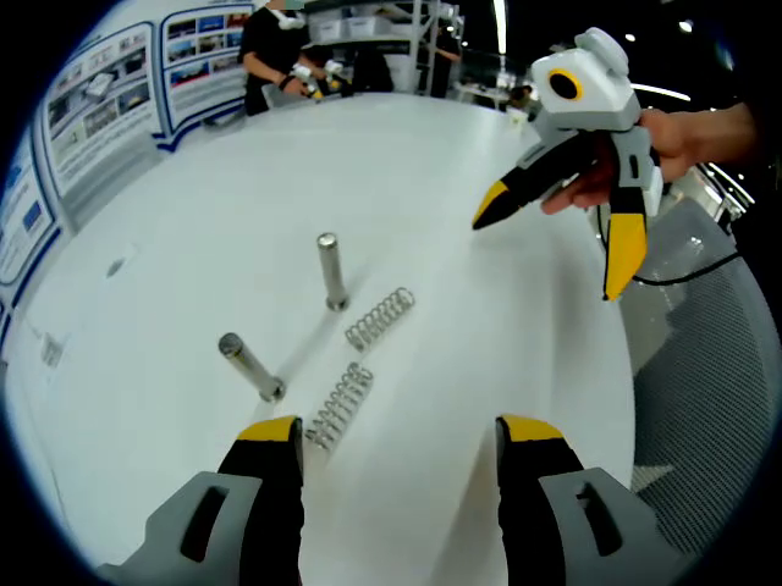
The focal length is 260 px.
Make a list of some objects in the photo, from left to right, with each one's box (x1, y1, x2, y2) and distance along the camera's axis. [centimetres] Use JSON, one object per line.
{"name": "metal pin", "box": [219, 332, 285, 402], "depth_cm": 12.5}
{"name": "metal spring", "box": [304, 363, 374, 452], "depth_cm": 12.9}
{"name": "metal pin", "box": [318, 233, 348, 311], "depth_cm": 16.9}
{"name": "metal spring", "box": [345, 287, 415, 352], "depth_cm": 16.6}

